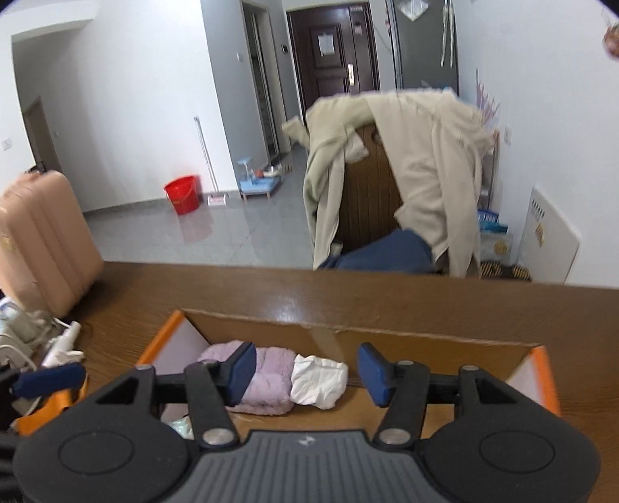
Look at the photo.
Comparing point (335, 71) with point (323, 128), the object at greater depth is point (335, 71).
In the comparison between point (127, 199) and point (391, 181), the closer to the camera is point (391, 181).
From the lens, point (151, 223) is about 2.5 m away.
